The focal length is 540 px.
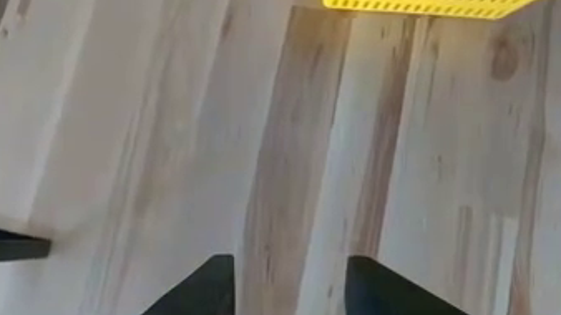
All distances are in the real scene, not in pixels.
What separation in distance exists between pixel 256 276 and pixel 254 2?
190 mm

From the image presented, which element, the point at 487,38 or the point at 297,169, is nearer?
the point at 297,169

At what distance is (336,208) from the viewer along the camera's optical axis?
0.352m

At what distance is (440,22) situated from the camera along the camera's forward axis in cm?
39.2

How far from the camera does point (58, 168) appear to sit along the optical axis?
0.343m

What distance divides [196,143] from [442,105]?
0.169 m

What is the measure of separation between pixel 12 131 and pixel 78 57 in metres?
0.067

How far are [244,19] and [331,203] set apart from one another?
0.142 metres

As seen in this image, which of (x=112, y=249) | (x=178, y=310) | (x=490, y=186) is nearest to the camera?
(x=178, y=310)

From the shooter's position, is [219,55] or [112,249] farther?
[219,55]

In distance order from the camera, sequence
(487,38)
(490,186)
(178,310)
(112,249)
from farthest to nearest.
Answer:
(487,38), (490,186), (112,249), (178,310)

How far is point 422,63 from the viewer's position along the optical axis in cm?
38.3

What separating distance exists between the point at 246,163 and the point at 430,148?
124 mm

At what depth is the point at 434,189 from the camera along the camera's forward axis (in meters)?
0.360

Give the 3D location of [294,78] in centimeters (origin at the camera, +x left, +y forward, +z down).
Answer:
(-0.9, 37.3, -5.3)

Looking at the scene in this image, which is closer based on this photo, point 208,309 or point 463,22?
point 208,309

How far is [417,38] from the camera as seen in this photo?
1.271ft

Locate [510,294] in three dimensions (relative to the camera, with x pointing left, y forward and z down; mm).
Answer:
(-147, 347, 88)

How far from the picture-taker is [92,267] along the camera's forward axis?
0.329 meters

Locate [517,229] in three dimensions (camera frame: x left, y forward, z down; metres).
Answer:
(-0.155, 0.358, 0.048)

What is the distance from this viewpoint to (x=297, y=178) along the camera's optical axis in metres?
0.355

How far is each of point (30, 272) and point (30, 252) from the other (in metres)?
0.031

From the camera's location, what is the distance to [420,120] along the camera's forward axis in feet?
1.221
